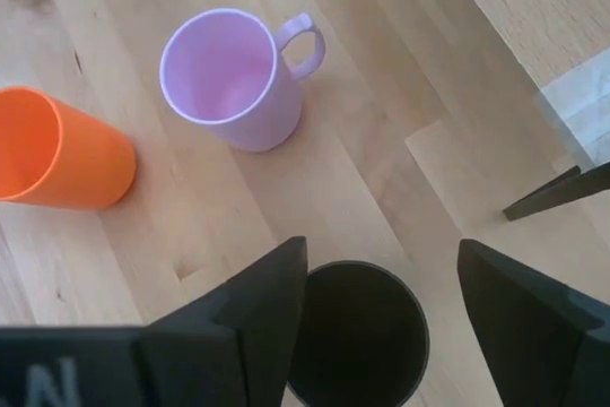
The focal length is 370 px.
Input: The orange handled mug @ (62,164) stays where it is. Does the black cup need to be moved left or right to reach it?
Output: Left
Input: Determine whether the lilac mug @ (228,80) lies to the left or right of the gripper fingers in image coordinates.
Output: Left
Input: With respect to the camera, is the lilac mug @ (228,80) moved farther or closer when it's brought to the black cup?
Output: Closer
